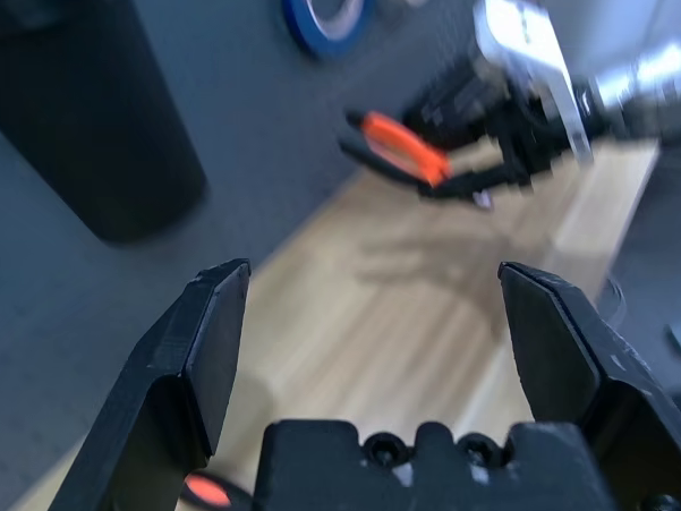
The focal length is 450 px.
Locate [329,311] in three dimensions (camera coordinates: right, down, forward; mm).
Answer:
(-10, 50, 408)

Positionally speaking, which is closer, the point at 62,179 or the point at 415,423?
the point at 62,179

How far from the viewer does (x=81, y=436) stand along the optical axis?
0.34m

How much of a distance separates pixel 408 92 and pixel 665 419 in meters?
0.55

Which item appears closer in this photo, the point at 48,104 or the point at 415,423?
the point at 48,104

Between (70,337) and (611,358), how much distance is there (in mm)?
326

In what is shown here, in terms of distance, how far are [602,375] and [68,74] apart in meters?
0.18

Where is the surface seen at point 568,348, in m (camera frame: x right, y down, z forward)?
(0.046, 0.019, 0.089)

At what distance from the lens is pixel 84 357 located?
32.1 cm

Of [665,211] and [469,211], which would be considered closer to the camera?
[469,211]

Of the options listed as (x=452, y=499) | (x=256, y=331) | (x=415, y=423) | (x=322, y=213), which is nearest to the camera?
(x=452, y=499)

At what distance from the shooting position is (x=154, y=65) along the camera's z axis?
0.18 meters

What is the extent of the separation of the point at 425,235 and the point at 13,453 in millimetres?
377

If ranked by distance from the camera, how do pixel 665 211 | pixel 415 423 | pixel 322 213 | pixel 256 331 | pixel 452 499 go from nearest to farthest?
pixel 452 499 < pixel 415 423 < pixel 256 331 < pixel 322 213 < pixel 665 211

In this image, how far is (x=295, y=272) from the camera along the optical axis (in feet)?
1.45

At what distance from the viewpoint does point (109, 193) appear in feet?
0.62

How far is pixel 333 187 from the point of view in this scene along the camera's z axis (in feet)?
1.66

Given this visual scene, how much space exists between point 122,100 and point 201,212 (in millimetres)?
194

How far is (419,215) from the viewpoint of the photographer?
0.48m

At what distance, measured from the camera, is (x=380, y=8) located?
0.45 m

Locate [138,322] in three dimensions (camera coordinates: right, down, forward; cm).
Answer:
(-15.7, 5.2, 35.0)

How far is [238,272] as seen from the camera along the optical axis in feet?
0.39

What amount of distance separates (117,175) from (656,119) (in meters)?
0.32
